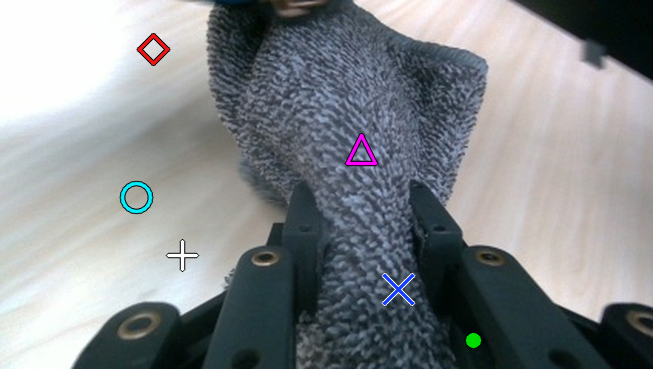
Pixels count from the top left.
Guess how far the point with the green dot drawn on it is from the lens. 6.3 centimetres
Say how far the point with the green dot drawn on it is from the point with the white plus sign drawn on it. 11.2 centimetres
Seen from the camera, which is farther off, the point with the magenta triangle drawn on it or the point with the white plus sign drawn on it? The point with the white plus sign drawn on it
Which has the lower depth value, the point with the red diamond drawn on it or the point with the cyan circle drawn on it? The point with the cyan circle drawn on it
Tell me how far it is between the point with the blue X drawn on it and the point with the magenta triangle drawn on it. 3.3 centimetres
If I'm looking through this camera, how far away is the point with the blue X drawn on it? 7.2 centimetres
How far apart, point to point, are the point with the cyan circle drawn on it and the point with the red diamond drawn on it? 9.5 centimetres
